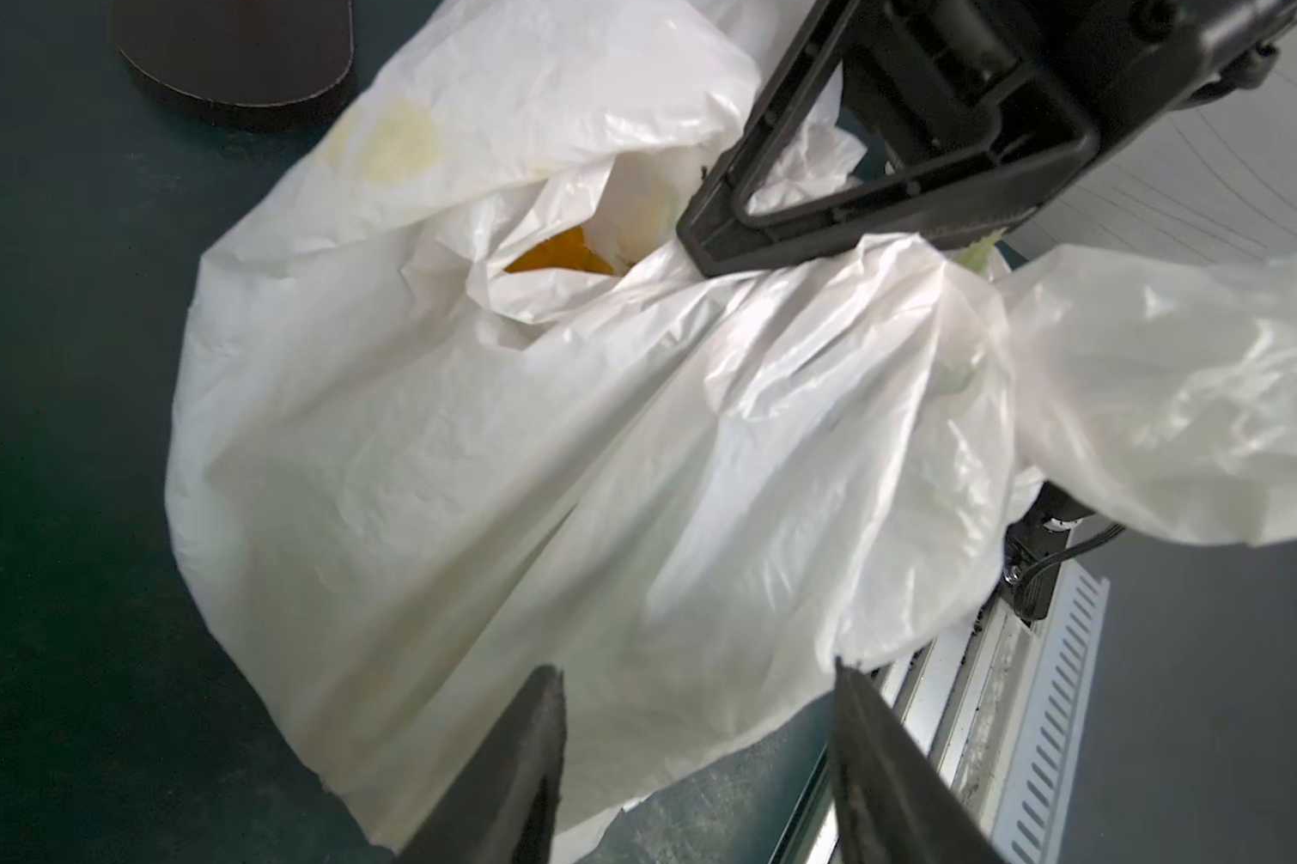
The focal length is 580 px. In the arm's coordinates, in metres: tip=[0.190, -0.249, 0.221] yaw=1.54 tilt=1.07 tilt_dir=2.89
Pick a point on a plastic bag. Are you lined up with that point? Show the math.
Plastic bag: at (668, 481)
Spot straight below the gripper: (526, 739)
Gap right in the picture ≈ -0.007 m, ignoring height (the point only appears right of the landing spot because of the viewpoint)
Gap up in the picture ≈ 0.034 m
Picture right, in the arm's axes = (cos(yaw), sin(yaw)) = (cos(1.54), sin(1.54)) = (0.031, 1.000)
Picture up, in the arm's axes = (-sin(yaw), cos(yaw)) = (-1.000, 0.031)
Move = gap right × picture right + gap up × picture up = -0.007 × (0.031, 1.000) + 0.034 × (-1.000, 0.031) = (-0.034, -0.006) m
Goal = tip + move = (0.190, -0.249) + (-0.034, -0.006) = (0.156, -0.255) m
Length of the move = √((-0.034)² + (-0.006)²) = 0.035 m
Lined up (within 0.02 m)? 0.035 ≥ 0.02, so no
